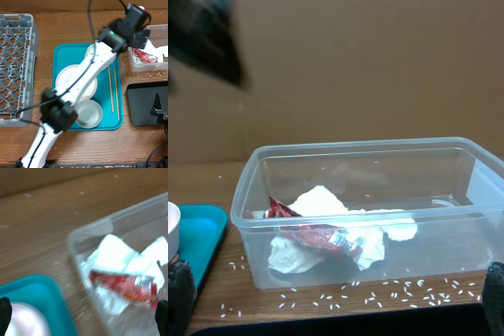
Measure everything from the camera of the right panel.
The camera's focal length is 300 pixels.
* **the red wrapper @ (311, 233) range from camera:** 0.289 metres
* **lateral gap to the red wrapper @ (311, 233):** left 0.026 metres
